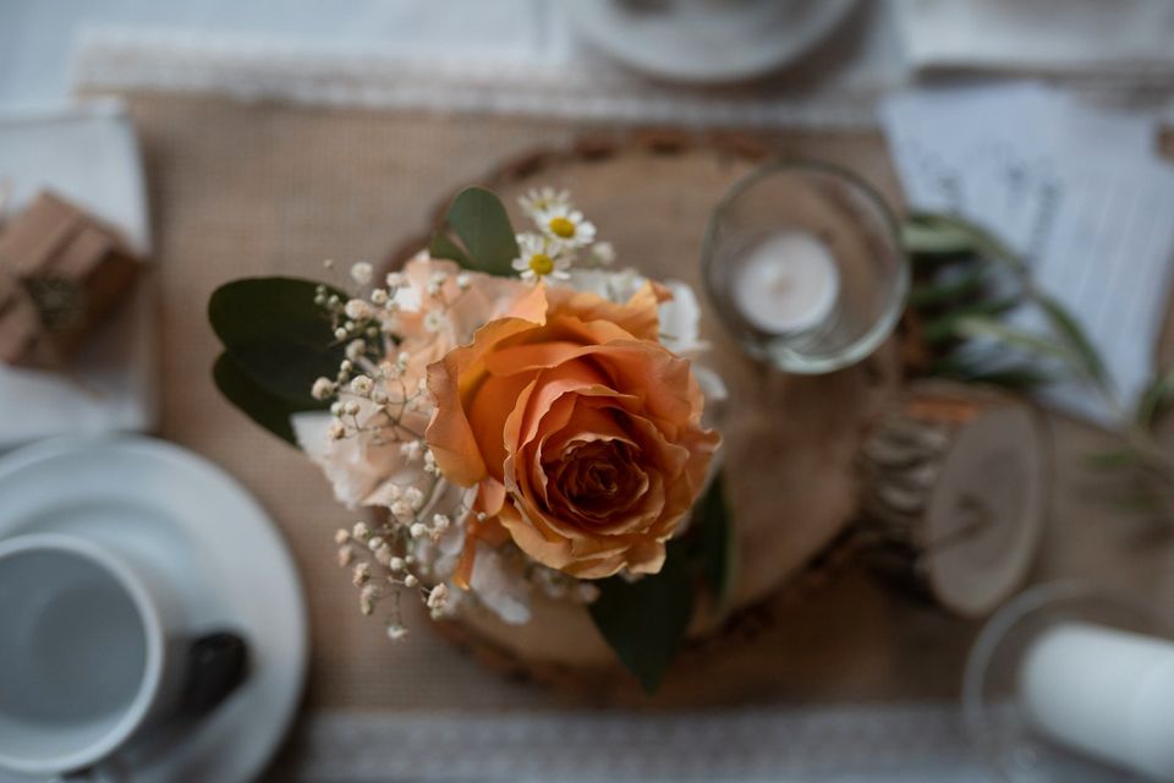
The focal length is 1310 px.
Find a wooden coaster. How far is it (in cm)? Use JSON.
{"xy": [760, 405], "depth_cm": 53.8}
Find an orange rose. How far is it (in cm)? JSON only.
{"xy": [572, 431], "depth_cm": 36.5}
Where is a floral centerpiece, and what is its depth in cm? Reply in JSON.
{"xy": [499, 423], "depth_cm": 37.6}
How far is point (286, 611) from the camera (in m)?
0.542
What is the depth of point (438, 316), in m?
0.397
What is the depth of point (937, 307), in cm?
60.8
